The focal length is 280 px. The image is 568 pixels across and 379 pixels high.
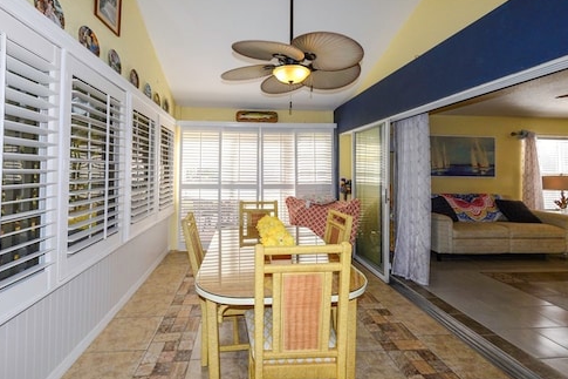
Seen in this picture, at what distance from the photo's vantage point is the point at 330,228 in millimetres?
2345

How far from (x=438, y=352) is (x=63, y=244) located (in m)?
2.74

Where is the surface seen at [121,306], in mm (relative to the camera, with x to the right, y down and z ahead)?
(-1604, 1144, 2644)

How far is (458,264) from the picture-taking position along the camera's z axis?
4393mm

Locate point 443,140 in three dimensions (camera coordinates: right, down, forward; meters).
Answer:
(2.91, -0.92, 5.55)

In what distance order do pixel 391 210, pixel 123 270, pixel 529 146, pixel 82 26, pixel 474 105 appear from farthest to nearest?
pixel 529 146 → pixel 474 105 → pixel 391 210 → pixel 123 270 → pixel 82 26

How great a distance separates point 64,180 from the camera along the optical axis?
1656 mm

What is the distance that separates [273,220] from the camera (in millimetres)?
2167

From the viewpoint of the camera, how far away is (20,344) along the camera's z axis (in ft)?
4.62

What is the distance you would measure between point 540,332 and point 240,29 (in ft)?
13.4

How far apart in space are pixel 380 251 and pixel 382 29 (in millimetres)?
2752

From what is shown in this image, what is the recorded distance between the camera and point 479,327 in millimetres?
2576

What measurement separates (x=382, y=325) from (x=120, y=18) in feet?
12.0

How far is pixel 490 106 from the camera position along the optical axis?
492cm

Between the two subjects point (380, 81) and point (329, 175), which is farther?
point (329, 175)

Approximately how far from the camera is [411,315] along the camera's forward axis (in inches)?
111

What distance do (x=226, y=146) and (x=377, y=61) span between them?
8.62ft

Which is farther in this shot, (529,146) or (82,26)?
(529,146)

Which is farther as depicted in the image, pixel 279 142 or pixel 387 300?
pixel 279 142

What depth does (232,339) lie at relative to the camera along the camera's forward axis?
2331 millimetres

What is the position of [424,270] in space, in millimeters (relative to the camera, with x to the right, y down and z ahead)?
(1613, 942, 3497)

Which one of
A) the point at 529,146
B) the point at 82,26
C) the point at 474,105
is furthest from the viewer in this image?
the point at 529,146

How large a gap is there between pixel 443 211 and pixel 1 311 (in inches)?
209
